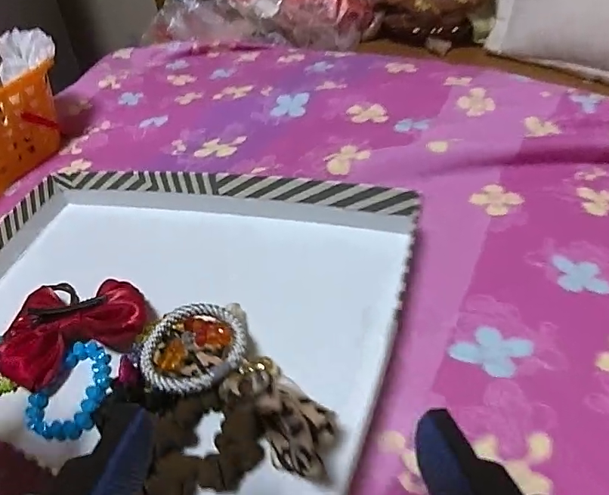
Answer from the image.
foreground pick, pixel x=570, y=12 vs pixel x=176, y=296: Pixel x=176, y=296.
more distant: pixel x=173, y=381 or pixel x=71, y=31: Pixel x=71, y=31.
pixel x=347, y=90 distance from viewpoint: 51.3 centimeters.
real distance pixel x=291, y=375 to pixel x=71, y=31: 180.9 centimeters.
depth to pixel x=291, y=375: 23.4 centimeters.
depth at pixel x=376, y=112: 46.6 centimeters.
